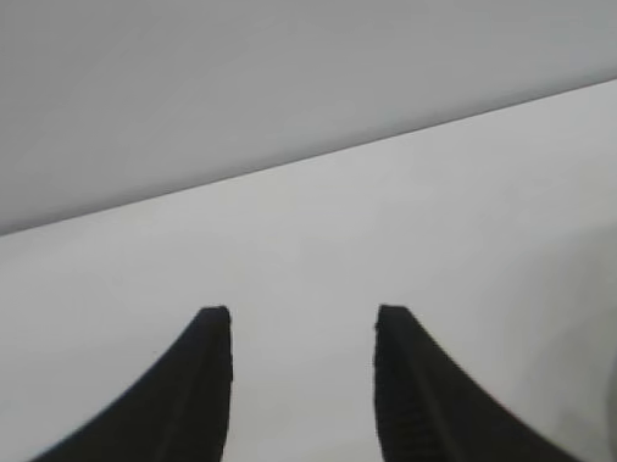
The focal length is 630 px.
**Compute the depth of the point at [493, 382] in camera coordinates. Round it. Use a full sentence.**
The z-distance from the camera to the point at [493, 382] is 34cm.

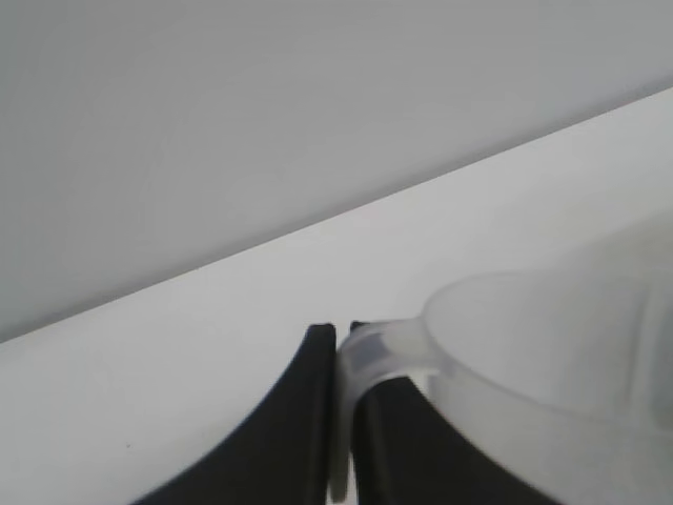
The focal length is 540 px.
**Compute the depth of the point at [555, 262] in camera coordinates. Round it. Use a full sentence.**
The z-distance from the camera to the point at [555, 262] is 34cm.

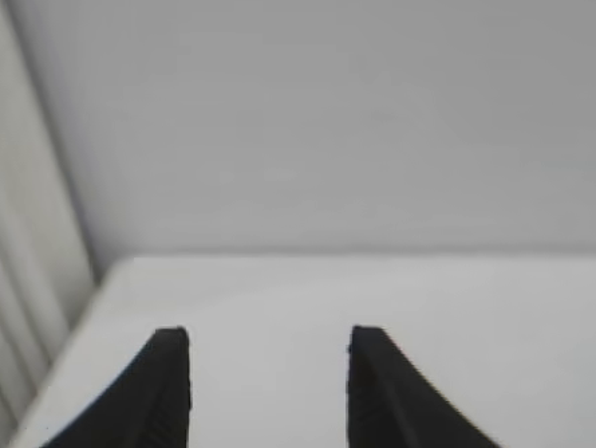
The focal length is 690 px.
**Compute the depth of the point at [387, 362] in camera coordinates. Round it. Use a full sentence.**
The z-distance from the camera to the point at [387, 362] is 11cm.

